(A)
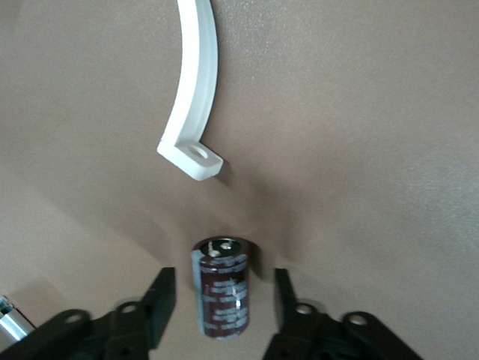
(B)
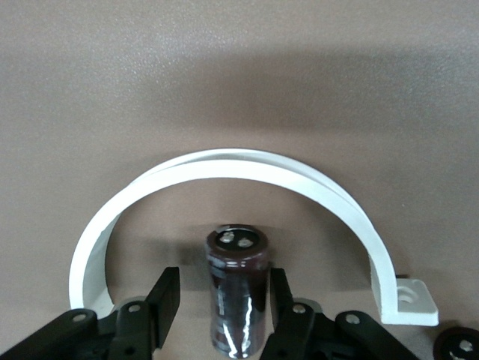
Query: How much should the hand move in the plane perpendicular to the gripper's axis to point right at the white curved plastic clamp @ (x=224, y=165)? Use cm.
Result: 0.4 right, 7.3 up
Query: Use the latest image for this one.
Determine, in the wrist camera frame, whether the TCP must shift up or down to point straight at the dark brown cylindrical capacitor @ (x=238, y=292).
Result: up
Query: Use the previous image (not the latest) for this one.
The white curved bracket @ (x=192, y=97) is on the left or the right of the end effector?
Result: left
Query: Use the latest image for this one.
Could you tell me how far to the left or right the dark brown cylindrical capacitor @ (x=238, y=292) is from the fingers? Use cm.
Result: 0.9 right
